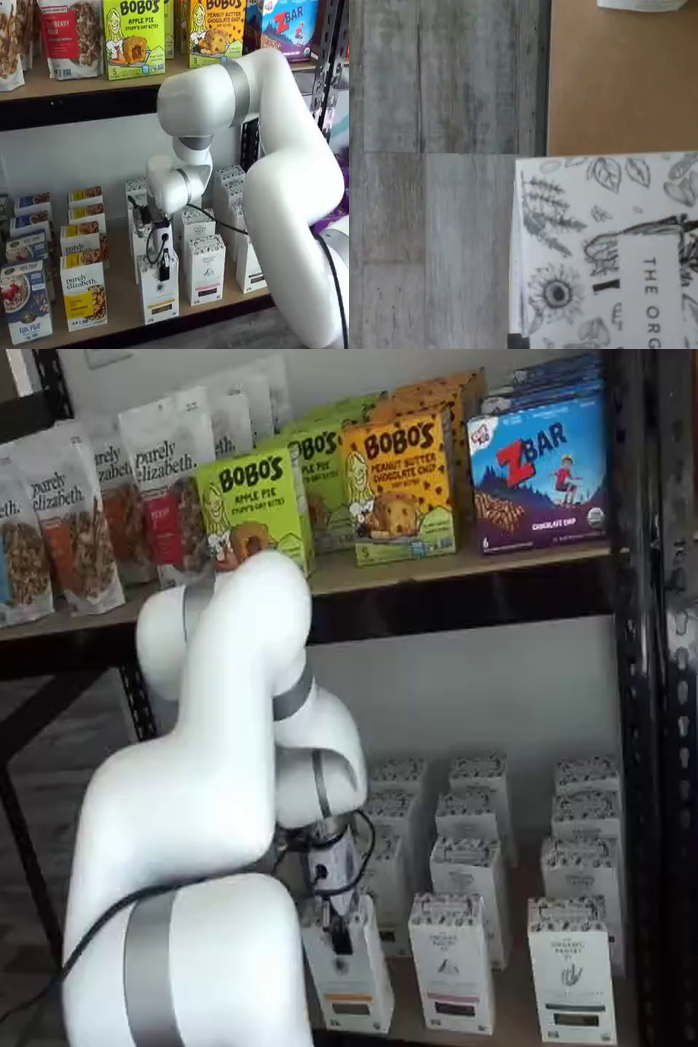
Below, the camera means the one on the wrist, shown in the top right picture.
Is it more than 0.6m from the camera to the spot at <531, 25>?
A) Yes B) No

B)

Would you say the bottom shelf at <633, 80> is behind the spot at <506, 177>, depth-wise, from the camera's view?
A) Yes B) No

B)

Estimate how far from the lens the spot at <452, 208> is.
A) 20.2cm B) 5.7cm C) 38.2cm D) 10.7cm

C)

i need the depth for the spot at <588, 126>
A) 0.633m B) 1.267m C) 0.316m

C)

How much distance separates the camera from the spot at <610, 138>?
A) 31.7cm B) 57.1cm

A)

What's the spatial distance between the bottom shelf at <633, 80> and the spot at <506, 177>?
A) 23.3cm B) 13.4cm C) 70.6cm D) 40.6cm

B)

